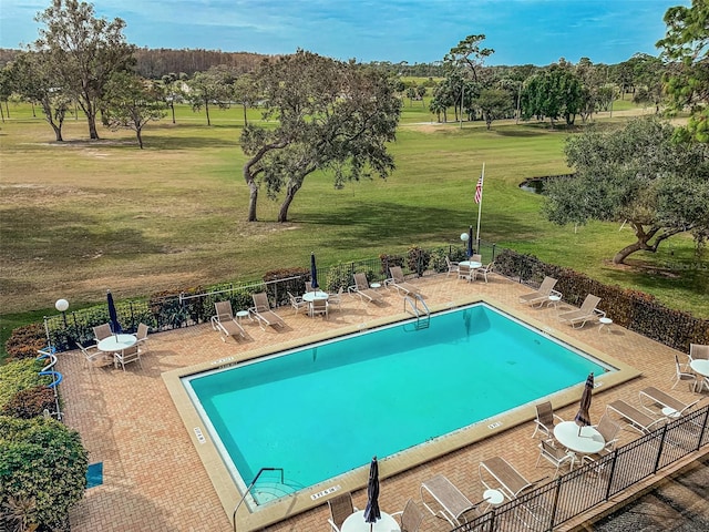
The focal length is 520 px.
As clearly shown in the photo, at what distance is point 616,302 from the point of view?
17.1 meters

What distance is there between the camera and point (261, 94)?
28.9 metres

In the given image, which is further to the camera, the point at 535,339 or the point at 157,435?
the point at 535,339

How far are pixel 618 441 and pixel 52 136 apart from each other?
81285mm

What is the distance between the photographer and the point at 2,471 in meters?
8.12

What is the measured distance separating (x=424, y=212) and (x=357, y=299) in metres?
17.2

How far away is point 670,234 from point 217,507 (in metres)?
19.2

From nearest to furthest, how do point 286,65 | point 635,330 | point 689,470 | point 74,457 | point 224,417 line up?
1. point 74,457
2. point 689,470
3. point 224,417
4. point 635,330
5. point 286,65

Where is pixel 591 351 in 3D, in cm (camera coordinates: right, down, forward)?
(706, 256, 1538)

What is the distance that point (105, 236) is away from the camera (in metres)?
28.4

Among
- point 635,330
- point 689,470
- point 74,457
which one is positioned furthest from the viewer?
point 635,330

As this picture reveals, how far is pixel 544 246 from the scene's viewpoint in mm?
26953

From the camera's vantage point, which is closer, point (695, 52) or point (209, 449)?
point (209, 449)

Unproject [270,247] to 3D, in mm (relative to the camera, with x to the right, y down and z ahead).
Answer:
(-4347, -950, 26766)

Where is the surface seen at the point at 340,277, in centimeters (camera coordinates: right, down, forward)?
(-53, 45, 1986)

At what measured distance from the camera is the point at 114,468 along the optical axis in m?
10.6

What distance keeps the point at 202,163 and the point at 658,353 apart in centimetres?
4819

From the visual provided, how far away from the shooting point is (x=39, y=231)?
28969 mm

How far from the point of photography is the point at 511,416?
12.4 meters

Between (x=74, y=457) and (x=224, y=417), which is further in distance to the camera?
(x=224, y=417)

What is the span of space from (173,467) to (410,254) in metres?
13.2

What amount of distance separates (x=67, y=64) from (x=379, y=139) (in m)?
58.3

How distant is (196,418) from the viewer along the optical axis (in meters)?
12.3
